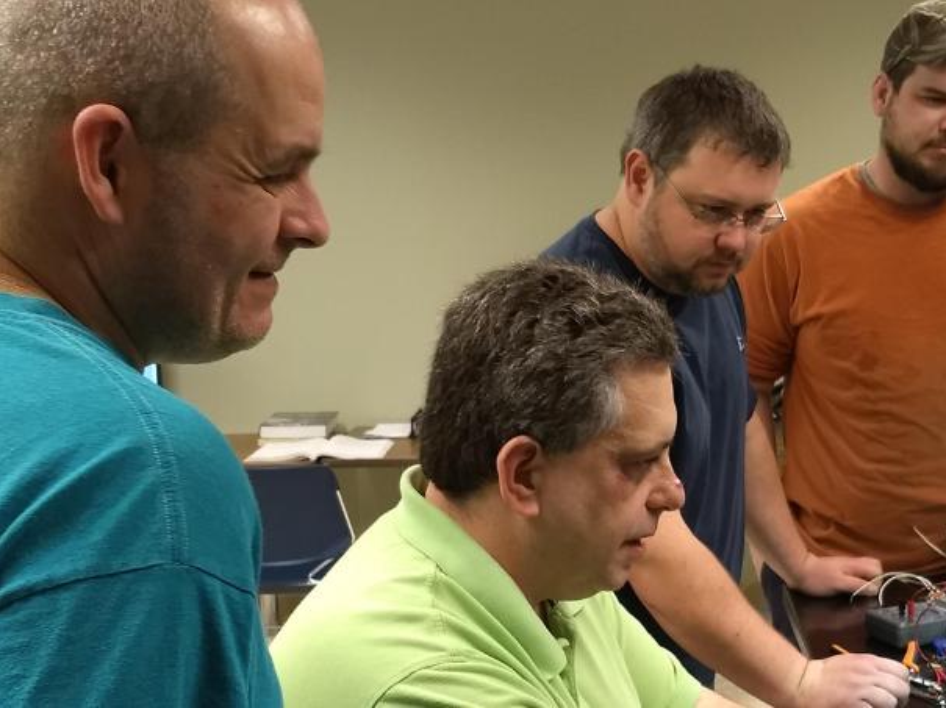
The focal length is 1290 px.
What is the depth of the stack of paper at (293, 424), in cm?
414.8
